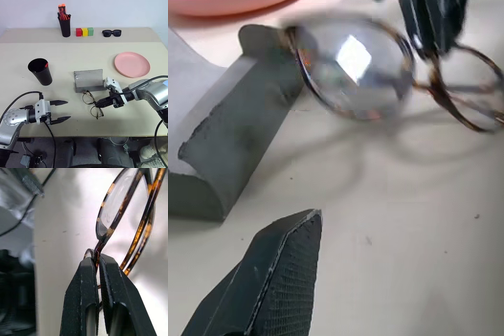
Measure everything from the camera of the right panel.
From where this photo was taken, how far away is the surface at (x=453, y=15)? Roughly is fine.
~0.19 m.
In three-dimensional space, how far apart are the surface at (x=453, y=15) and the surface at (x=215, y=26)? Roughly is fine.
~0.29 m.
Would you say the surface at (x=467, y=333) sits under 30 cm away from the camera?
Yes.
